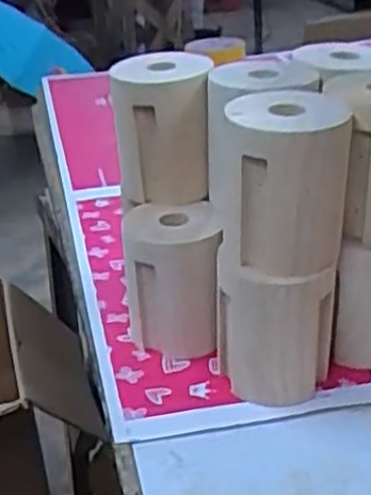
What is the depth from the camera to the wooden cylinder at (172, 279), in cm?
59.9
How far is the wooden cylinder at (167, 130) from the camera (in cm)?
62.6
